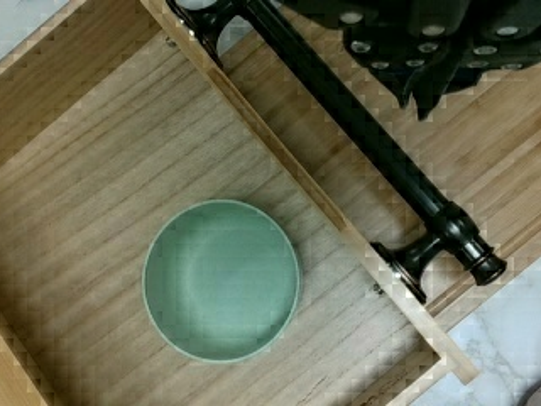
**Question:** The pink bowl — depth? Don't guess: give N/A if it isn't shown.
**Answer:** N/A

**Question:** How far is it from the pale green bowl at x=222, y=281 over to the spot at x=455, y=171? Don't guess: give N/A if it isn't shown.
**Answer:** approximately 204 millimetres

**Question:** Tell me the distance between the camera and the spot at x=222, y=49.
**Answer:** approximately 444 millimetres

